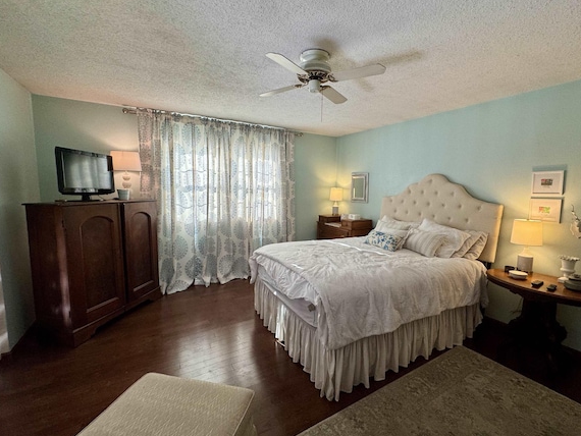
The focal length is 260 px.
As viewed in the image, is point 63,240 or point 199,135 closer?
point 63,240

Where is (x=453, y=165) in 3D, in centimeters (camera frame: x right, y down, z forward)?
(199, -65, 304)

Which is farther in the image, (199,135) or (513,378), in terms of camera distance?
(199,135)

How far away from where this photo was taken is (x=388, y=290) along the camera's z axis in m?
1.86

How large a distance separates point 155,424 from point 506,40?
2.83 metres

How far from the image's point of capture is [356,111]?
3.20m

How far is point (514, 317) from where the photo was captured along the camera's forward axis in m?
2.55

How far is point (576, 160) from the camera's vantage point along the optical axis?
2111mm

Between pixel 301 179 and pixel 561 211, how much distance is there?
11.0 ft

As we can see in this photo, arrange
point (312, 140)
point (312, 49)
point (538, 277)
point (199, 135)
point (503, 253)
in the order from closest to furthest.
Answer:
point (312, 49), point (538, 277), point (503, 253), point (199, 135), point (312, 140)

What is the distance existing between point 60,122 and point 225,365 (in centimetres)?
322

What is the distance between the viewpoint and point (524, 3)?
4.14ft

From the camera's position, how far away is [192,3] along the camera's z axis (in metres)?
1.39

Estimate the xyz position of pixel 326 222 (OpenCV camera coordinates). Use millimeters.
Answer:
(660, 76, 4588)

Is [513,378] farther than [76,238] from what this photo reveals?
No

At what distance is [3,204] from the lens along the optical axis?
7.61 ft

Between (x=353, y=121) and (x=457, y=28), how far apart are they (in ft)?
7.32

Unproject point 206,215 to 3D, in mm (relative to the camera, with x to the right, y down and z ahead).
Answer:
(-1208, -43, 3804)

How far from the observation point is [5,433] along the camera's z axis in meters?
1.56

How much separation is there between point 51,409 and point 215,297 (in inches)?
70.4

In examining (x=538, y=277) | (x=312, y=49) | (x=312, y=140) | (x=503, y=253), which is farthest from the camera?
(x=312, y=140)

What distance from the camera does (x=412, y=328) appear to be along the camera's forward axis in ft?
6.74

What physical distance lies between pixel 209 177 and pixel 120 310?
6.29ft
